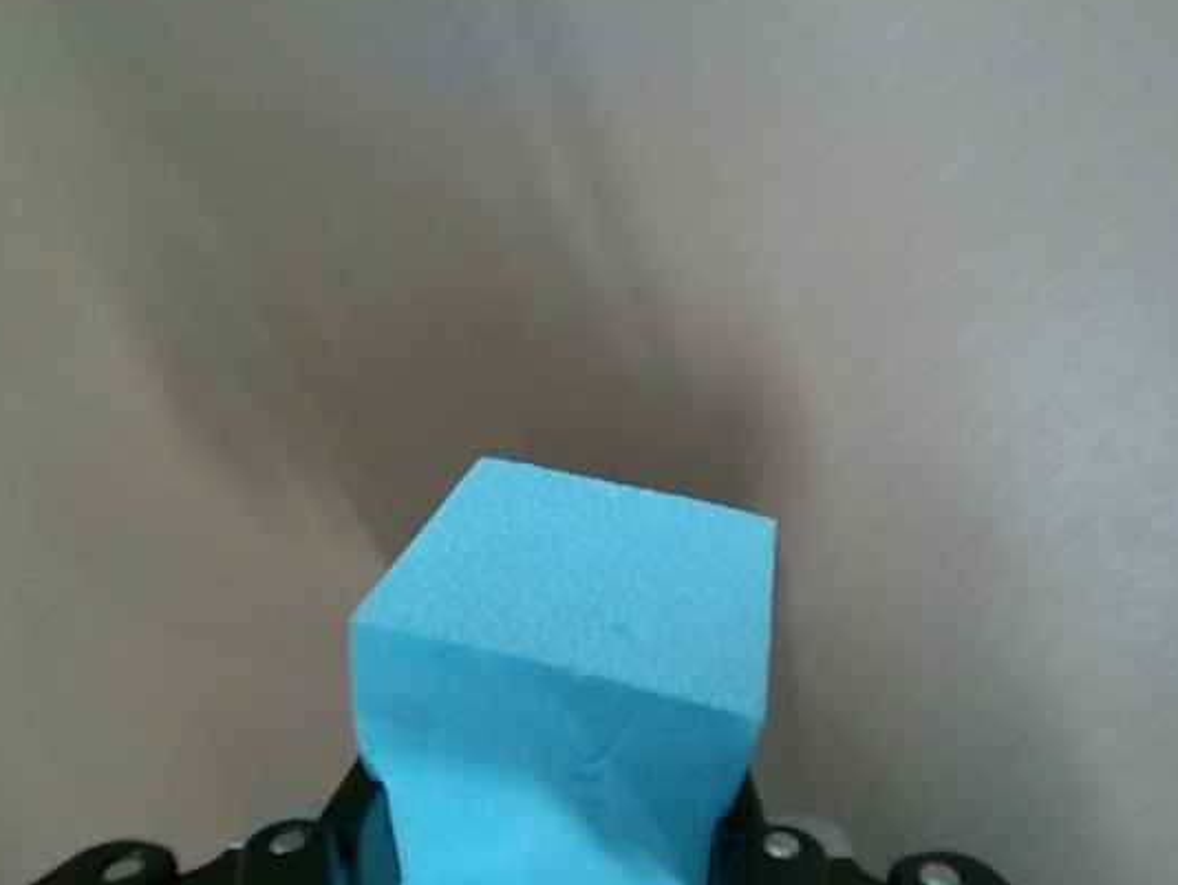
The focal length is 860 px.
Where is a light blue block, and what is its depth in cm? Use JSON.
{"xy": [557, 652], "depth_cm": 11.5}
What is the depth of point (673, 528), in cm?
14.4
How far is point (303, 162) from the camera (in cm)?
18.3
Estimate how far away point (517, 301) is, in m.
0.18
